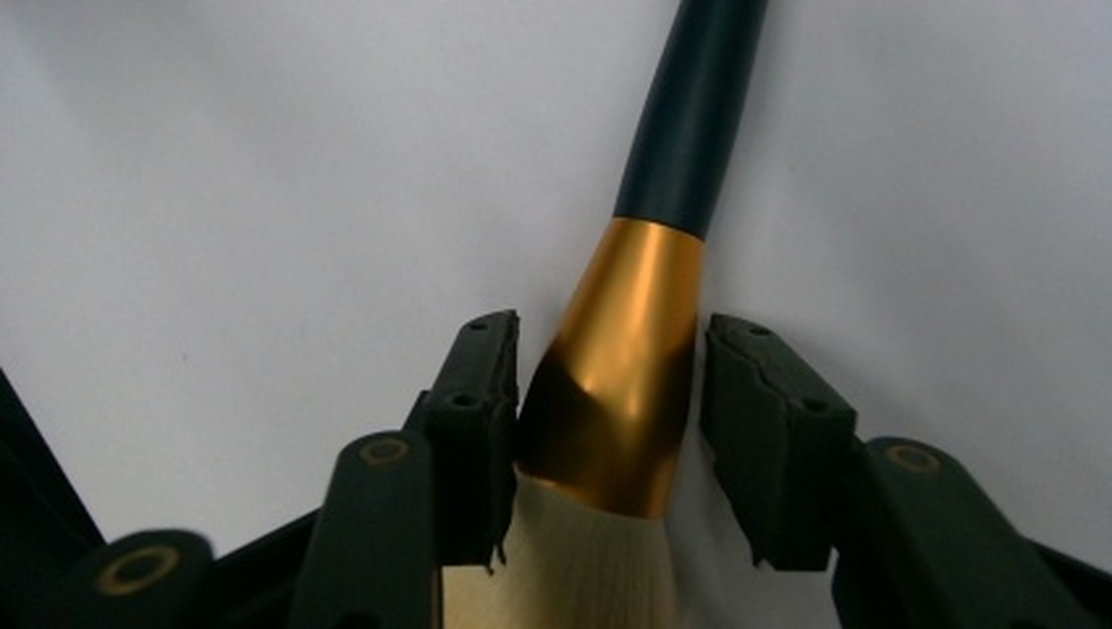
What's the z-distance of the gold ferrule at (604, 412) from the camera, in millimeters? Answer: 79 millimeters
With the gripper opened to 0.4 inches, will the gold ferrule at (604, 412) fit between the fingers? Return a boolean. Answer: False
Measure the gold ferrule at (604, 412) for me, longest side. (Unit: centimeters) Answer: 4.0 centimeters
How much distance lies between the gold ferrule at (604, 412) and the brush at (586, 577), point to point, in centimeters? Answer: 2.2 centimeters
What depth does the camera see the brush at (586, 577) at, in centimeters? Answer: 7.6 centimeters
